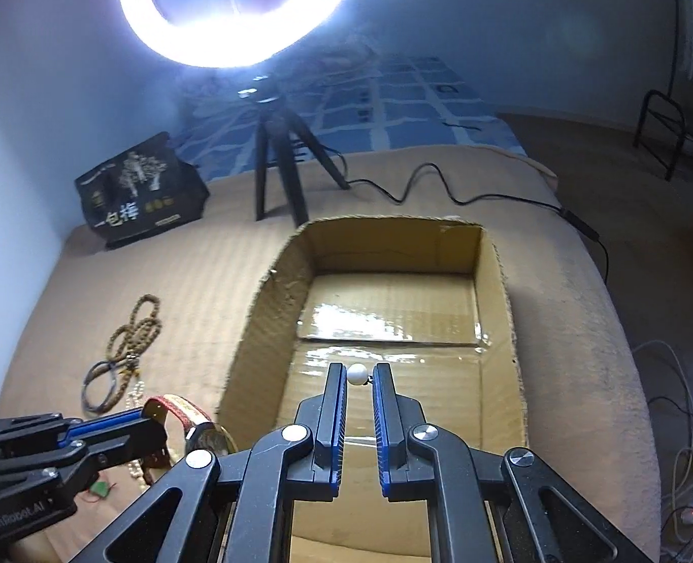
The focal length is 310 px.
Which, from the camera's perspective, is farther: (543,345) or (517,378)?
(543,345)

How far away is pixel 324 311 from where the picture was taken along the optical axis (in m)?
0.28

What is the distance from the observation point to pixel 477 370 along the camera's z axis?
218 millimetres

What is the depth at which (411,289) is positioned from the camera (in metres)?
0.28

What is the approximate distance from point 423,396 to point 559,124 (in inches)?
66.30

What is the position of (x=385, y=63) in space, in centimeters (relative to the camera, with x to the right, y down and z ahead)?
(14.7, -89.5, 104.8)

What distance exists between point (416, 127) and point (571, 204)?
65.2cm

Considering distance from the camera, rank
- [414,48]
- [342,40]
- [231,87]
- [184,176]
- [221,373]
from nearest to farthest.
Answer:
[221,373] < [184,176] < [342,40] < [231,87] < [414,48]

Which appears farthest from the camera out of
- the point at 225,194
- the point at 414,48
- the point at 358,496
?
the point at 414,48

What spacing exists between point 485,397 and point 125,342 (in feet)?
1.28

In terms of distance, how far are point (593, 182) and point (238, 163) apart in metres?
1.18

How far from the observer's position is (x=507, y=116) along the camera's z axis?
50.47 inches

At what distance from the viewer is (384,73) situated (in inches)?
36.02

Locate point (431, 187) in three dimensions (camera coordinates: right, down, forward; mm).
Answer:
(111, -125, 387)

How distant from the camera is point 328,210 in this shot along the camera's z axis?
15.54 inches

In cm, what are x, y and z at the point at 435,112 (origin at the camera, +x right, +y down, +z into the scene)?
(19.3, -37.5, 60.0)

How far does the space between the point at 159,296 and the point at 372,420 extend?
306mm

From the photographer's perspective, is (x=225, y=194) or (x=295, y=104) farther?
(x=295, y=104)

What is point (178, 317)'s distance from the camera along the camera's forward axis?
0.32 metres

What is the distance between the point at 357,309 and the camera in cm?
27.3

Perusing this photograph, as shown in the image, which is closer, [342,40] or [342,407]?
[342,407]

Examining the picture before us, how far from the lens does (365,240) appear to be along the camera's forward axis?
278 mm

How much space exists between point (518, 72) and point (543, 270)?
1.50 metres
